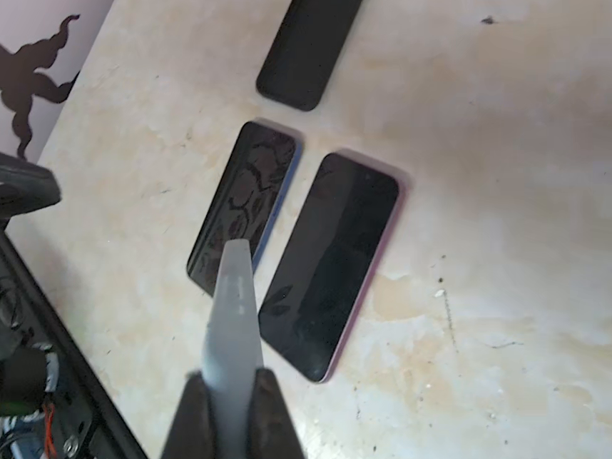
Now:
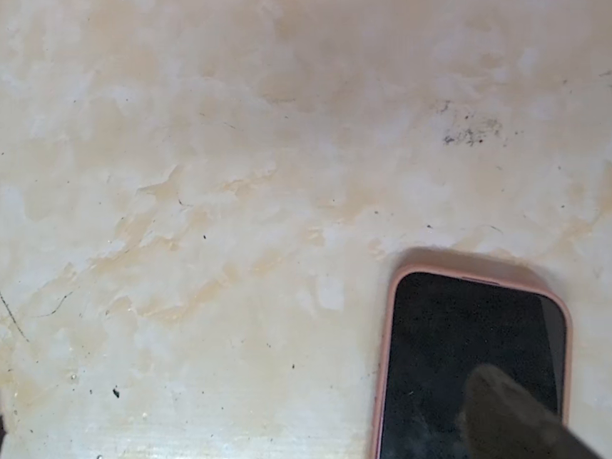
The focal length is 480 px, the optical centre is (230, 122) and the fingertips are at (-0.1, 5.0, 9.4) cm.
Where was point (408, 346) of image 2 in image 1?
out of view
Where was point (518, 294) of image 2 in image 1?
out of view
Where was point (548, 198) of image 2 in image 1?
out of view
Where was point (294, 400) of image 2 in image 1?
out of view
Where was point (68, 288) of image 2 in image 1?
[520, 338]
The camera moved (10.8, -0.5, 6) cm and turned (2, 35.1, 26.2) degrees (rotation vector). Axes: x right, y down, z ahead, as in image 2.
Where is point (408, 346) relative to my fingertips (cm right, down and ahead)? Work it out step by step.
Same point in image 1: out of view, so can't triangulate
Depth: about 21.4 cm
Right of the camera: about 8.0 cm
Down from the camera: about 9.4 cm
From the fingertips = (right, down, depth) - fingertips = (8.0, 9.4, 21.4) - (-0.1, 5.0, 9.4) = (8.1, 4.4, 12.0) cm
Between the fingers? no
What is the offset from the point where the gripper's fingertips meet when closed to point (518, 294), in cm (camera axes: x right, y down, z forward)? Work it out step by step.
Same point in image 1: out of view, so can't triangulate
Depth: about 20.6 cm
Right of the camera: about 12.4 cm
Down from the camera: about 6.9 cm
From the fingertips = (right, down, depth) - fingertips = (12.4, 6.9, 20.6) - (-0.1, 5.0, 9.4) = (12.5, 1.9, 11.2) cm
Between the fingers? no
